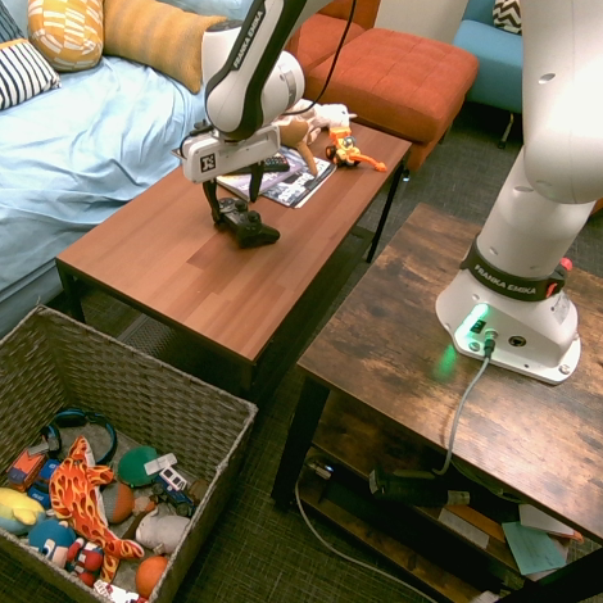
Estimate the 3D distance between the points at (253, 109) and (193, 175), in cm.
22.3
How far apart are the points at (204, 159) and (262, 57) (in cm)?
26.8
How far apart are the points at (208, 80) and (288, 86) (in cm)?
14.2
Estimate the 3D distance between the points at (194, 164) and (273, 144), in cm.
17.4
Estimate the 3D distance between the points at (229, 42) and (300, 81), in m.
0.125
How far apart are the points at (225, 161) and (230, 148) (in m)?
0.025
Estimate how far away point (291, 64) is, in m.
0.776
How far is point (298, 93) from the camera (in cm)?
79.6
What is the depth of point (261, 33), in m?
0.650
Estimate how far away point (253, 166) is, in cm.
98.8
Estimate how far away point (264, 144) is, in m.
0.959
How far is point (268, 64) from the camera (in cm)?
66.9
